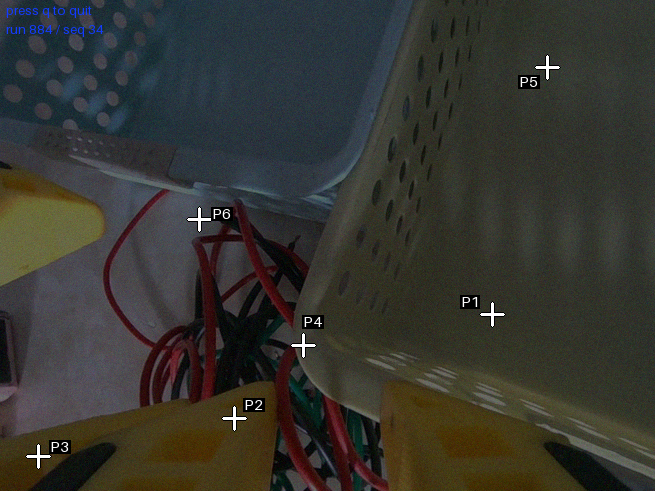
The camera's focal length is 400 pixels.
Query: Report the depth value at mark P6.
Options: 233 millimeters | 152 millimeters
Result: 233 millimeters
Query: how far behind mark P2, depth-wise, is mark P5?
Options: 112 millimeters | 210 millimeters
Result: 112 millimeters
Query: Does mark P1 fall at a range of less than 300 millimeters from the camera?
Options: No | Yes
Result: Yes
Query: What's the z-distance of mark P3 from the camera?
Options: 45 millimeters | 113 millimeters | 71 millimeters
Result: 71 millimeters
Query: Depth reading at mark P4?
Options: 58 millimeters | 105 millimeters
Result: 105 millimeters
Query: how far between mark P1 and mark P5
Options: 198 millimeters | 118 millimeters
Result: 118 millimeters
